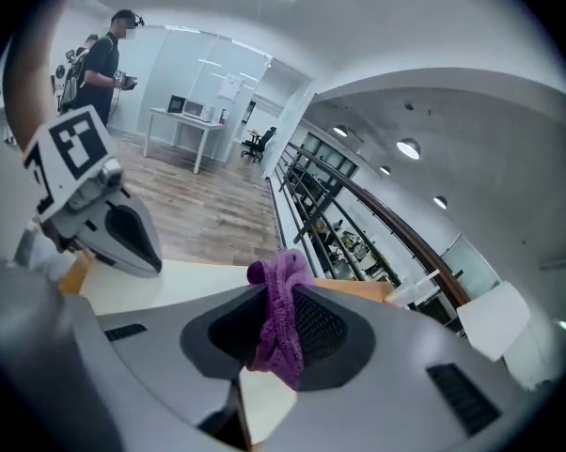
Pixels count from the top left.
- Is the spot at pixel <185, 188> located more distant from the camera compared to the purple cloth at <280, 323>? Answer yes or no.
- yes
- From the camera, how far is the spot at pixel <178, 161>?
- 1.98 metres
- Between the spot at pixel <261, 94> and the spot at pixel <237, 238>, which is at greater depth?
- the spot at pixel <261, 94>
- I wonder if the spot at pixel <394, 245> is further away from the camera than the spot at pixel <226, 240>. Answer yes or no.
- yes
- In this image, is the spot at pixel <304, 319> over 0.05 metres away from the camera? Answer yes or no.
- yes
- Can you estimate how far the spot at pixel <185, 188> is from the purple cloth at <280, 323>?
- 2.05 metres
- distance from the spot at pixel <304, 319> to the spot at pixel <394, 245>?
- 6.33 metres
- how far is the spot at pixel <261, 94> from the spot at pixel <237, 238> in real life
- 5.42 metres
